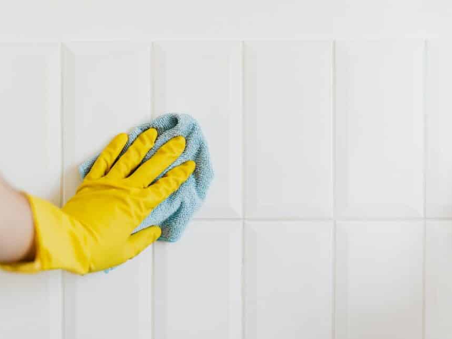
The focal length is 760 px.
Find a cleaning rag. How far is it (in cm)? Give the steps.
Location: (190, 188)
Opposite edges: (174, 113), (175, 240)
Apparent size = sqrt((175 - 174)^2 + (240 - 113)^2) = 127 px
True size: about 14.4 cm
Distance from the camera = focal length * true size / apparent size = 760 * 14.4 / 127 = 86.2 cm
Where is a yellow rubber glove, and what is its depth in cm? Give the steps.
Location: (105, 209)
Opposite edges: (16, 271), (184, 143)
Apparent size = sqrt((184 - 16)^2 + (271 - 143)^2) = 211 px
True size: about 22.2 cm
Distance from the camera = focal length * true size / apparent size = 760 * 22.2 / 211 = 80.0 cm
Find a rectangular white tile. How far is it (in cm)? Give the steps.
Location: (289, 129)
Opposite edges: (287, 43), (289, 217)
Apparent size = sqrt((289 - 287)^2 + (217 - 43)^2) = 174 px
True size: about 20.1 cm
Distance from the camera = focal length * true size / apparent size = 760 * 20.1 / 174 = 87.8 cm
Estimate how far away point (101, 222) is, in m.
0.778
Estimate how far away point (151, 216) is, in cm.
83.9
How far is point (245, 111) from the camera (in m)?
0.879
